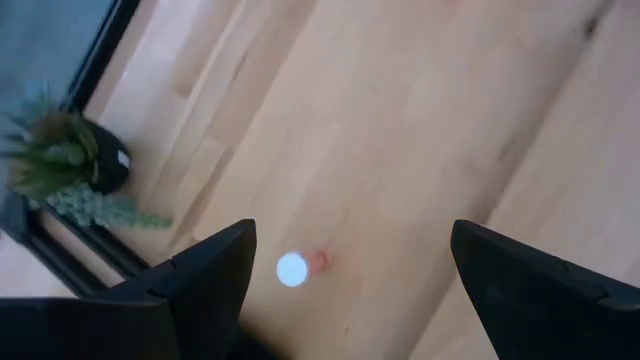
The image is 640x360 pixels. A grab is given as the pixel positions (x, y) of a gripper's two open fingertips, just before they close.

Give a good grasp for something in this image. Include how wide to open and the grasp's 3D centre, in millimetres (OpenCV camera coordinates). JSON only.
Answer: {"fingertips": [[296, 239], [313, 290]], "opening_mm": 47, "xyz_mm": [-16, 73, 289]}

